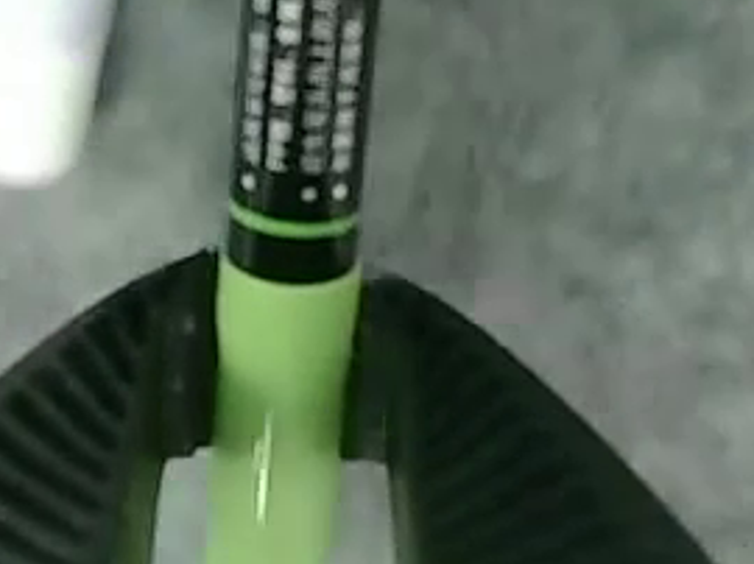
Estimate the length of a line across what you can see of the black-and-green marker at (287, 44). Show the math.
True span ≈ 1.2 cm
Endpoints: (238, 40), (372, 51)
Apparent span = √((372 − 238)² + (51 − 40)²) = 134 px
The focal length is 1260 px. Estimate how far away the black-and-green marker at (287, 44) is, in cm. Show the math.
Distance from the camera = focal length × true span ÷ apparent span = 1260 × 1.2 ÷ 134 = 11.3 cm
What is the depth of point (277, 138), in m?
0.11
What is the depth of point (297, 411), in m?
0.12
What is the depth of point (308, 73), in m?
0.11
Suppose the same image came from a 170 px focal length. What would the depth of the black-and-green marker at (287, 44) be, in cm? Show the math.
Distance from the camera = focal length × true span ÷ apparent span = 170 × 1.2 ÷ 134 = 1.5 cm
